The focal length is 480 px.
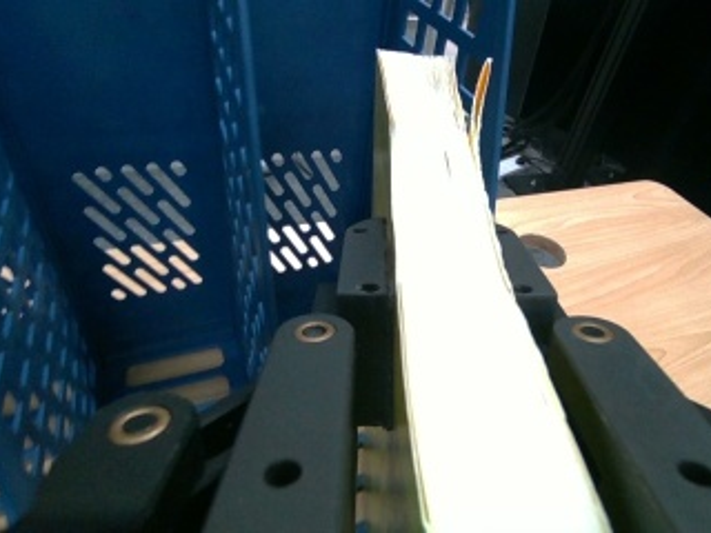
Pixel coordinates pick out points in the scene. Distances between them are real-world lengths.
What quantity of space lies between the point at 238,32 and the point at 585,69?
1734 mm

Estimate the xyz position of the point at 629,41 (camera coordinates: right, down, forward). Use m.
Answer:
(0.769, -0.633, 1.284)

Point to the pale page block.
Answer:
[458, 334]

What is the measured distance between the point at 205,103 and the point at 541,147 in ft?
5.880

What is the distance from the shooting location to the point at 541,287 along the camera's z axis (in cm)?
8.5

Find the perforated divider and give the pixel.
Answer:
(241, 223)

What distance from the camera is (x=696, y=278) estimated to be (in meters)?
0.435

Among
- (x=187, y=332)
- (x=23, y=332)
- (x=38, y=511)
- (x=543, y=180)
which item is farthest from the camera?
(x=543, y=180)

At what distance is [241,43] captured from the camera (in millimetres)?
130

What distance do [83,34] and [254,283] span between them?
118mm

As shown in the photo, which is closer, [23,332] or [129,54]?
[23,332]

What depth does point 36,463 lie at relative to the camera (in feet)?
0.567

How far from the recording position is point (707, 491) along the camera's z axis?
0.046 m

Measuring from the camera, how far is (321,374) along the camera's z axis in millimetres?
67

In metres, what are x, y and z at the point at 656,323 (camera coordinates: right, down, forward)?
(0.254, 0.048, 0.386)

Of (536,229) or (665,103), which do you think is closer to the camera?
(536,229)

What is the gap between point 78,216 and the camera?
246mm

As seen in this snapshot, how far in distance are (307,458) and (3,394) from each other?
146mm

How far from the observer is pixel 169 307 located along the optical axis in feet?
1.003
